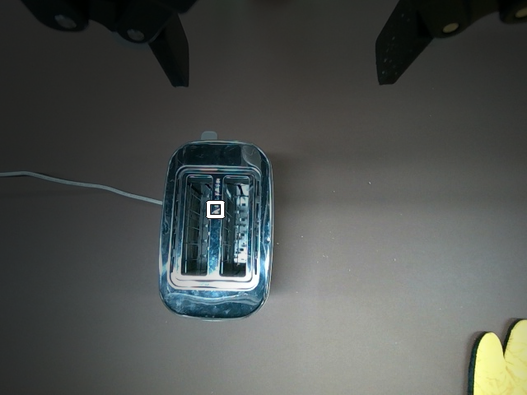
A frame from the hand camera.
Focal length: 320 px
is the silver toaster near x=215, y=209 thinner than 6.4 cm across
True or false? false
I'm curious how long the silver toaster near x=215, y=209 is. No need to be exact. about 25 cm
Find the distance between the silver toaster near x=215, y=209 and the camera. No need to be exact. about 44 cm
